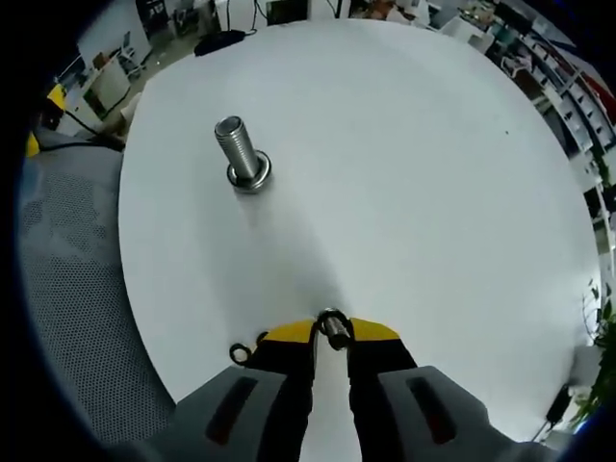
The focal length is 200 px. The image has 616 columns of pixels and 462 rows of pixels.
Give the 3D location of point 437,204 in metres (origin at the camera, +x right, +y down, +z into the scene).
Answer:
(0.107, -0.025, 0.168)

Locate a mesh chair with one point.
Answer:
(67, 279)

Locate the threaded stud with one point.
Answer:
[241,149]

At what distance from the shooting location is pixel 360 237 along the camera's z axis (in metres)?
0.155

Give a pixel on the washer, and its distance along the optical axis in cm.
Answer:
[332,320], 12.6 cm

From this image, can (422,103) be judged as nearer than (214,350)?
No

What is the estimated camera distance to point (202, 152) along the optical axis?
170 mm

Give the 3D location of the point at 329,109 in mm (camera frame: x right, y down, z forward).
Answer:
(8, -131, 191)

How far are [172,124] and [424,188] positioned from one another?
30.3cm

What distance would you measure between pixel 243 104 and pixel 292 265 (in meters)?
0.190

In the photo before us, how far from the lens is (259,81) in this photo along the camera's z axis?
0.204m

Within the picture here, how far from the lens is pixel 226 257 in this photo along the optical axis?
14.5 centimetres

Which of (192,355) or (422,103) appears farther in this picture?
(422,103)

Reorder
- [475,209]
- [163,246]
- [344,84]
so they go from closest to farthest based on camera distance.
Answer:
[163,246]
[475,209]
[344,84]

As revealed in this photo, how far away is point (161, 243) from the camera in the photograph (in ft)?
0.469

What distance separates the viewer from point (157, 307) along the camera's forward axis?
12.7cm

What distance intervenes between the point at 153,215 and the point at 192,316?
0.106 metres

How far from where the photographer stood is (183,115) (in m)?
0.186

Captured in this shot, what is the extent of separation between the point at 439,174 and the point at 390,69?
0.200 m

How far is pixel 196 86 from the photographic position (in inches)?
8.04
